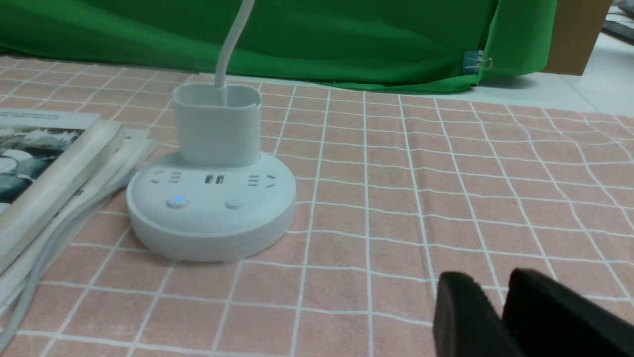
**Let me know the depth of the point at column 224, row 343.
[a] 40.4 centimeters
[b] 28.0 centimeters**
b

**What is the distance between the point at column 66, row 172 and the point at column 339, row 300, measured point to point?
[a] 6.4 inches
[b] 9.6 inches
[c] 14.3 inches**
b

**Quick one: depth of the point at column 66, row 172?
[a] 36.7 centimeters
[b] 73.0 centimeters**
a

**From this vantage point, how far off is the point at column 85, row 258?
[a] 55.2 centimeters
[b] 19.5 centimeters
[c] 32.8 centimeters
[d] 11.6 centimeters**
c

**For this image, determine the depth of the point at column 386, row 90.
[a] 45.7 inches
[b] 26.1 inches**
b

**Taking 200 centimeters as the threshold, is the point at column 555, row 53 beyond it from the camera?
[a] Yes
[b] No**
b

